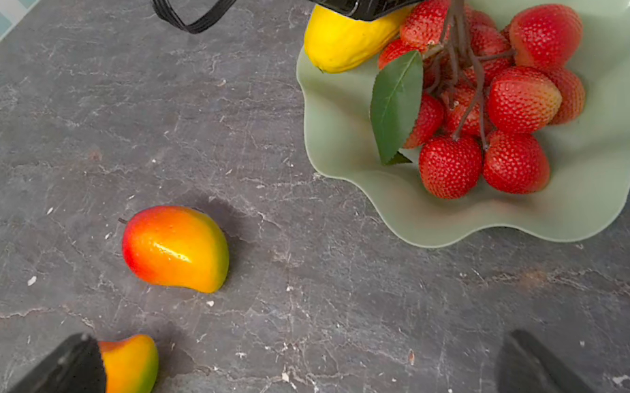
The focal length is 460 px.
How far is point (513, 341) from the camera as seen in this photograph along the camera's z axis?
0.10 m

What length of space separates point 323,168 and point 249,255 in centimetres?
9.7

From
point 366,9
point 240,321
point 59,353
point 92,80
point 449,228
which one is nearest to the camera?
point 59,353

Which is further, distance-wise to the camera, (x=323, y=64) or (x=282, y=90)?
(x=282, y=90)

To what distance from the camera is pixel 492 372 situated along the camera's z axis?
0.27 m

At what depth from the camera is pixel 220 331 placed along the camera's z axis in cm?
32.7

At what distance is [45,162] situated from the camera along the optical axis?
45.1 cm

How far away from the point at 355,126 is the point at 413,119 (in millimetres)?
61

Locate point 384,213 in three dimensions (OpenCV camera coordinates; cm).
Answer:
(3.7, 0.7, 25.7)

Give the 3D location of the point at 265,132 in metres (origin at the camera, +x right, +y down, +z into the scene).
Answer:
(-0.043, -0.053, 0.386)

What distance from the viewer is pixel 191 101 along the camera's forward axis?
0.43 meters

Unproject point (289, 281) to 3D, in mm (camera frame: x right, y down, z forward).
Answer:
(-19, 51, 327)

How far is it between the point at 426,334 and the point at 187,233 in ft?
0.54

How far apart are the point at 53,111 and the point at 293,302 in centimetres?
35.0

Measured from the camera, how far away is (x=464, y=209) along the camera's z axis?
275mm

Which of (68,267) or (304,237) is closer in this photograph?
(304,237)

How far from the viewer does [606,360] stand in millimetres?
260

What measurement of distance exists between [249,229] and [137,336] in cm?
9.9

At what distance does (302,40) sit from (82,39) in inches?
11.70

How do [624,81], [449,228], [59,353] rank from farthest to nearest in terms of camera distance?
[624,81] → [449,228] → [59,353]

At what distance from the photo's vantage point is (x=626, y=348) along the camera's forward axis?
0.26 metres

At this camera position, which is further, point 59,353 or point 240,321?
point 240,321

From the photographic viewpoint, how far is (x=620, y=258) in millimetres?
275
